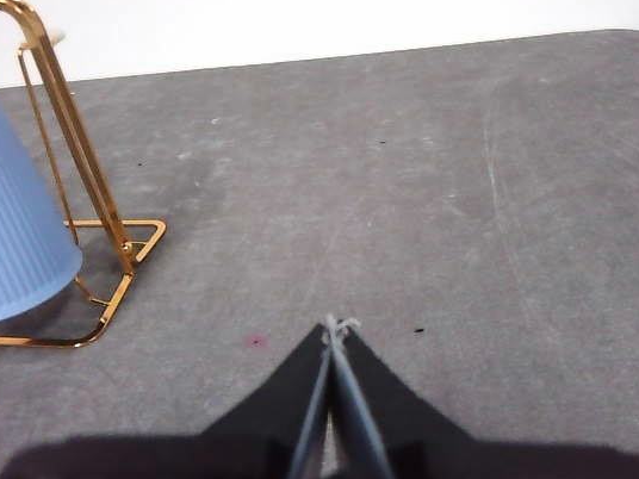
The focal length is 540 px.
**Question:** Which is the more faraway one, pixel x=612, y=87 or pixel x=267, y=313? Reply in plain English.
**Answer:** Of pixel x=612, y=87 and pixel x=267, y=313, the more remote from the camera is pixel x=612, y=87.

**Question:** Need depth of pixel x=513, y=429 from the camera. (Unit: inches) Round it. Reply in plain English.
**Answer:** The depth of pixel x=513, y=429 is 9 inches.

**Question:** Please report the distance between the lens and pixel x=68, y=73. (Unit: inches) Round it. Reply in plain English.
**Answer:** Seen from the camera, pixel x=68, y=73 lies at a depth of 29 inches.

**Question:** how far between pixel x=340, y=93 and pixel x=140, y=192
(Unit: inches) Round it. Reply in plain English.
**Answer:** In the real scene, pixel x=340, y=93 and pixel x=140, y=192 are separated by 10 inches, point to point.

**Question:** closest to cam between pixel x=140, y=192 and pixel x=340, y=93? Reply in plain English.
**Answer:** Between pixel x=140, y=192 and pixel x=340, y=93, the lens is nearest to pixel x=140, y=192.

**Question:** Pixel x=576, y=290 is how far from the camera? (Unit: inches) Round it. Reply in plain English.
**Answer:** Pixel x=576, y=290 appears at a camera distance of 12 inches.

